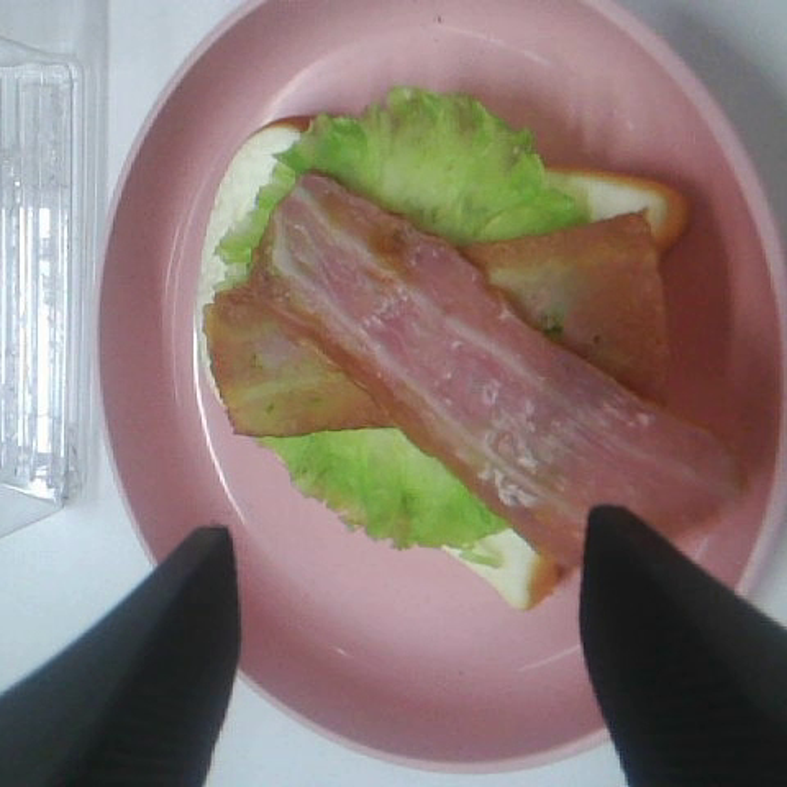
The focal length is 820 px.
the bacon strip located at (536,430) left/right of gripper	right
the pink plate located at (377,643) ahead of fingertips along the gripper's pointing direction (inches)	4.2
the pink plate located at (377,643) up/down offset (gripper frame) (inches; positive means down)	+3.9
